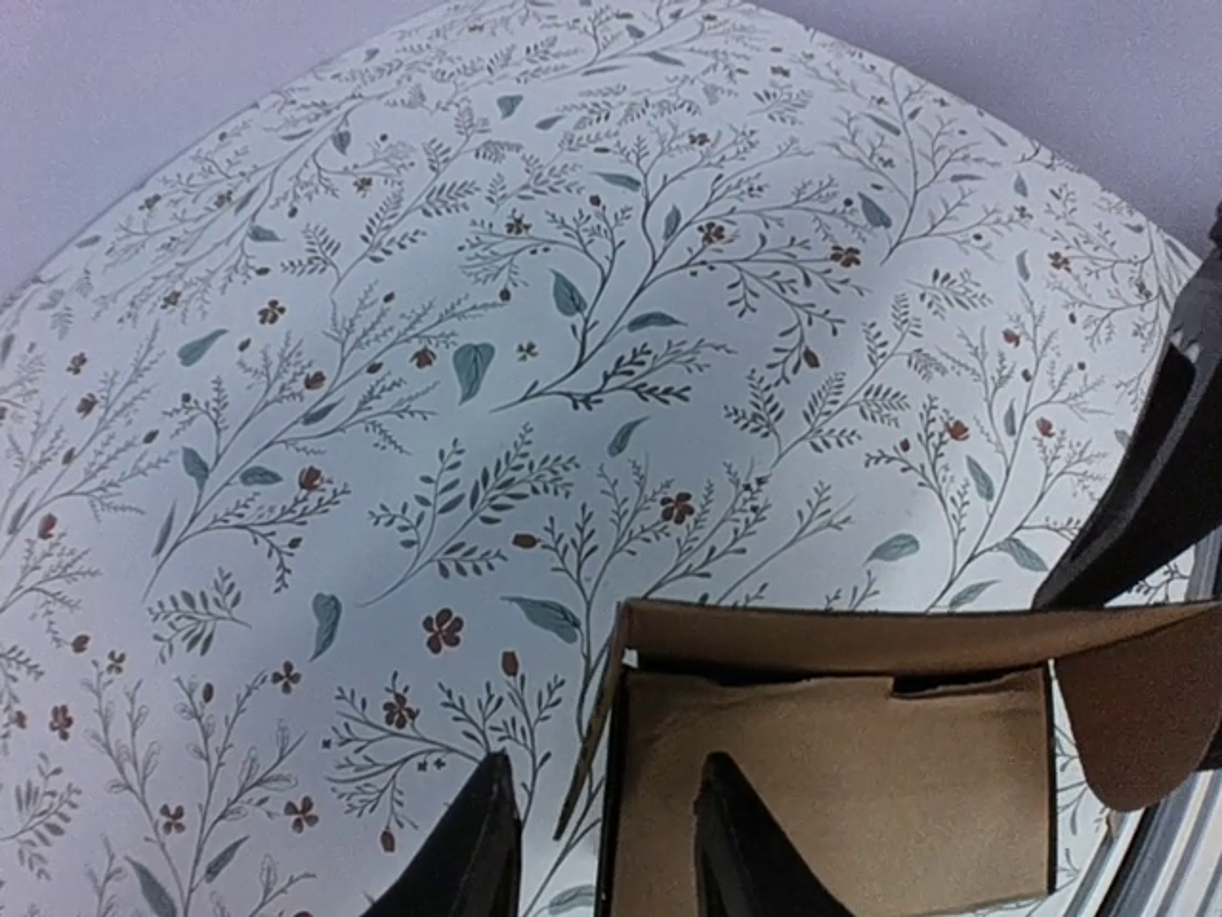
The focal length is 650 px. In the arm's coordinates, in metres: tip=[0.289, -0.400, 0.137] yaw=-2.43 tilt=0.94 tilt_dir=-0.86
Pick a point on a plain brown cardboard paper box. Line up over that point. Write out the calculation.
Plain brown cardboard paper box: pixel (888, 734)
Going straight down, the gripper lands at: (606, 784)
Offset right in the picture ≈ 0.062 m
Offset up in the picture ≈ 0.007 m
Picture right, in the arm's axes = (cos(yaw), sin(yaw)) = (cos(-2.43), sin(-2.43)) = (-0.757, -0.653)
Picture up, in the arm's axes = (-sin(yaw), cos(yaw)) = (0.653, -0.757)
Move = offset right × picture right + offset up × picture up = 0.062 × (-0.757, -0.653) + 0.007 × (0.653, -0.757) = (-0.042, -0.046) m
Target = tip + move = (0.289, -0.400) + (-0.042, -0.046) = (0.247, -0.446) m
Distance to move = √((-0.042)² + (-0.046)²) = 0.062 m
Lined up before the move (within 0.02 m)? 0.062 ≥ 0.02, so no
